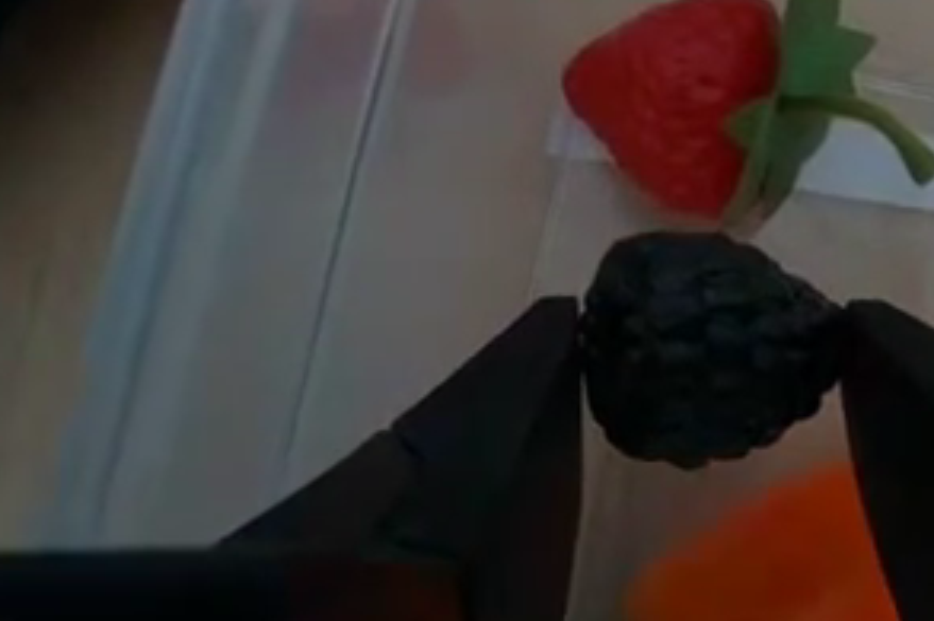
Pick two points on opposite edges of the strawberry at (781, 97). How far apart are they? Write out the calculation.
Actual span ~ 3.4 cm
Edges: (633, 180), (873, 47)
Span in pixels = sqrt((873 - 633)**2 + (180 - 47)**2) = 274 px
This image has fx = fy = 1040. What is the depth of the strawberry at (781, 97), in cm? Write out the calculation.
Depth = focal length * actual span / span in pixels = 1040 * 3.4 / 274 = 12.9 cm
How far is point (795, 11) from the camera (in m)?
0.126
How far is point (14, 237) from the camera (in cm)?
15.4
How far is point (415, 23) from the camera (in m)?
0.161
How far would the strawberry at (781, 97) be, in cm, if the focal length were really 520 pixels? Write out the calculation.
Depth = focal length * actual span / span in pixels = 520 * 3.4 / 274 = 6.5 cm
